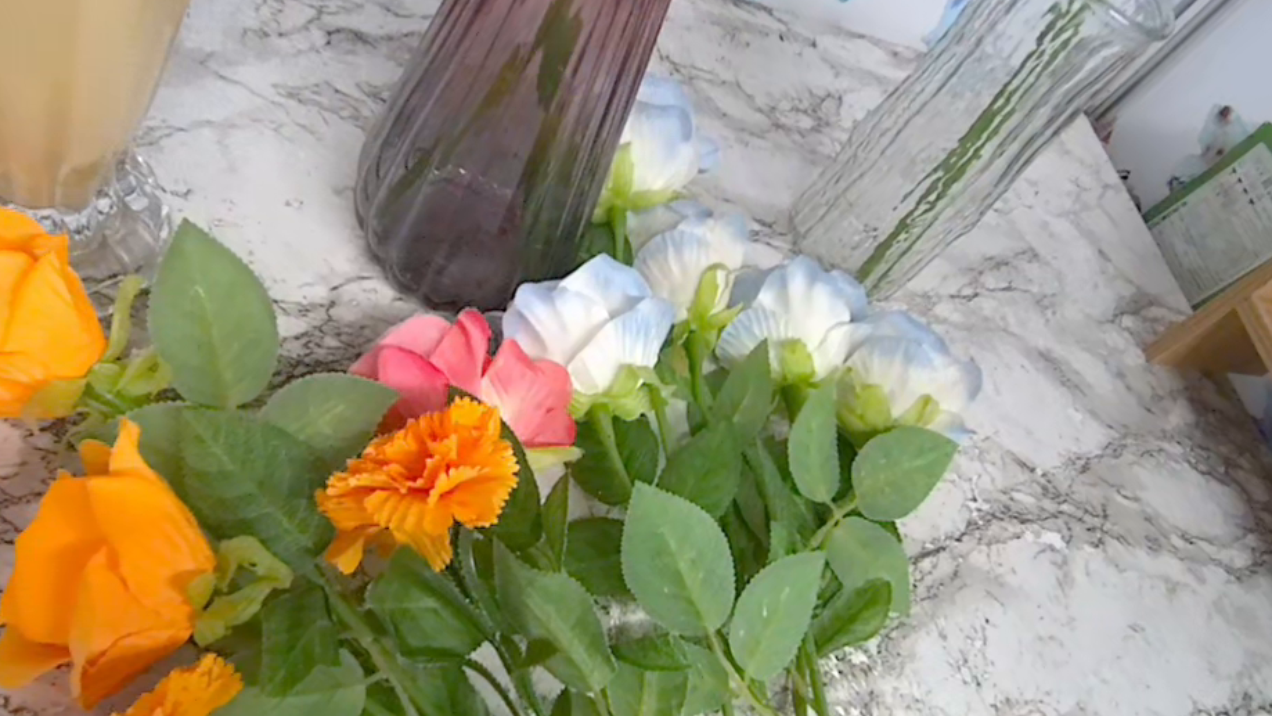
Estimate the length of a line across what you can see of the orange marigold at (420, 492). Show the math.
True span ~ 6.6 cm
Edges: (337, 568), (500, 421)
Span in the image = sqrt((500 - 337)**2 + (568 - 421)**2) = 219 px
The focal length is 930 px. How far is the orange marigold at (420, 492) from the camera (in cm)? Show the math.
Distance = focal length * true span / span in the image = 930 * 6.6 / 219 = 28.0 cm
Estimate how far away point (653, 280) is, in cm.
41.7
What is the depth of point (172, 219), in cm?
37.9
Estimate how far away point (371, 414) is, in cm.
31.8
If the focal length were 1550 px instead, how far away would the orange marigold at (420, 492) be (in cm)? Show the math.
Distance = focal length * true span / span in the image = 1550 * 6.6 / 219 = 46.7 cm
